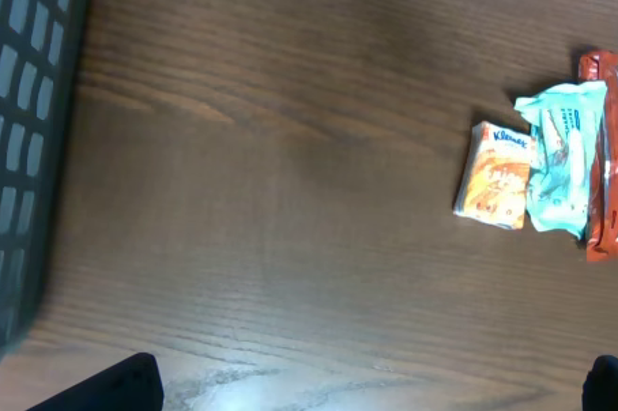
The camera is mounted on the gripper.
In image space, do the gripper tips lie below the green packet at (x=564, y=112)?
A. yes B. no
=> A
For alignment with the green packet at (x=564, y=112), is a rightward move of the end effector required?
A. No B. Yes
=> B
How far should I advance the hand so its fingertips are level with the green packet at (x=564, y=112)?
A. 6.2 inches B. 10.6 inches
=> B
